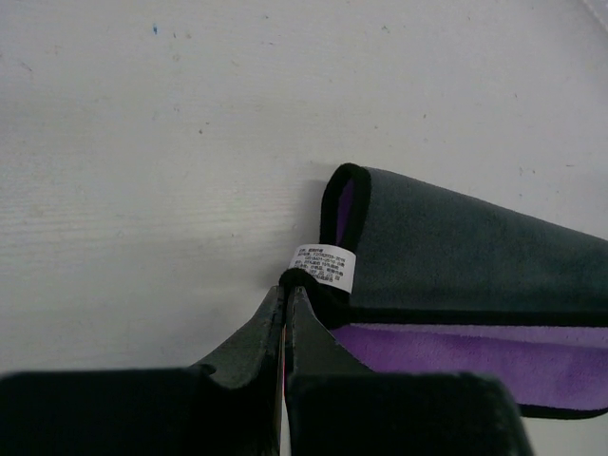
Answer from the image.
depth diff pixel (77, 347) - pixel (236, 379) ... 0.116m.
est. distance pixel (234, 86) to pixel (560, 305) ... 0.252m.
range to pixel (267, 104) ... 0.231m.
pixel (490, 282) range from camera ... 0.221m.
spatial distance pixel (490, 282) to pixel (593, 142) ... 0.228m.
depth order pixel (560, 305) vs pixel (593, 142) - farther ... Pixel (593, 142).
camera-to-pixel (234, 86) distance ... 0.224m.
